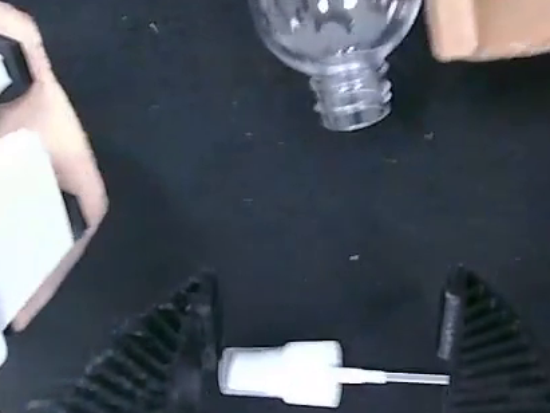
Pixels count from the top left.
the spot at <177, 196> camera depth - 0.21 m
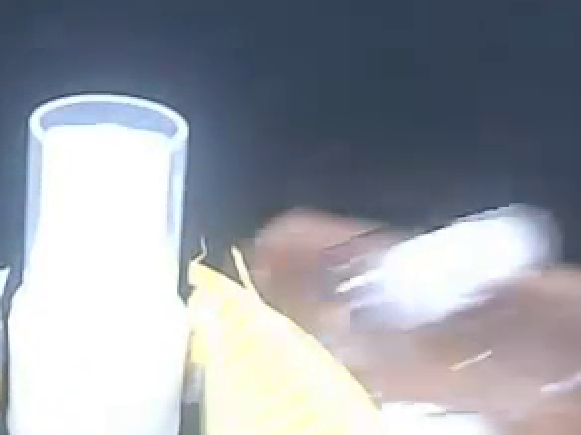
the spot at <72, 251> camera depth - 0.11 m
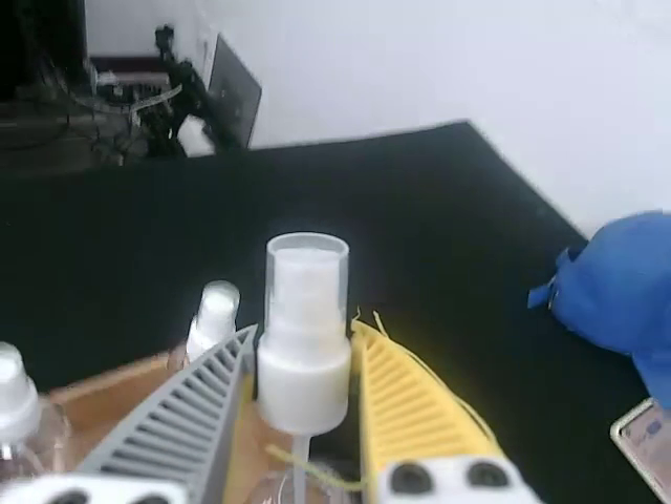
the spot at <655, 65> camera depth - 0.51 m
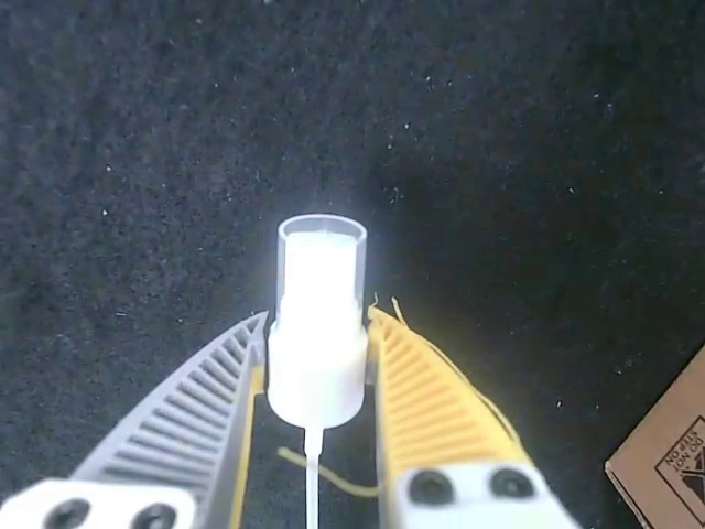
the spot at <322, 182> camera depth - 0.14 m
